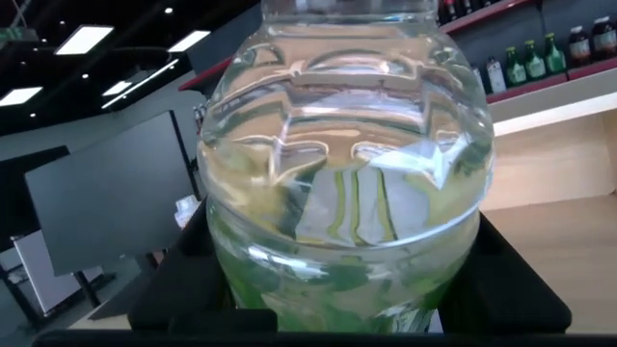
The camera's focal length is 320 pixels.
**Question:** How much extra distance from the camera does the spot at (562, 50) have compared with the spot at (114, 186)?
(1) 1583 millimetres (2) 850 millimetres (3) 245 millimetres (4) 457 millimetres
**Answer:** (2) 850 millimetres

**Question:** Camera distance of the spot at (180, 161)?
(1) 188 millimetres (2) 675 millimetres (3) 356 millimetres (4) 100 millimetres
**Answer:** (2) 675 millimetres

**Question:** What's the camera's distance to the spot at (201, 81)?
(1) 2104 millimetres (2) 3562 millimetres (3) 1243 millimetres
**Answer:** (1) 2104 millimetres

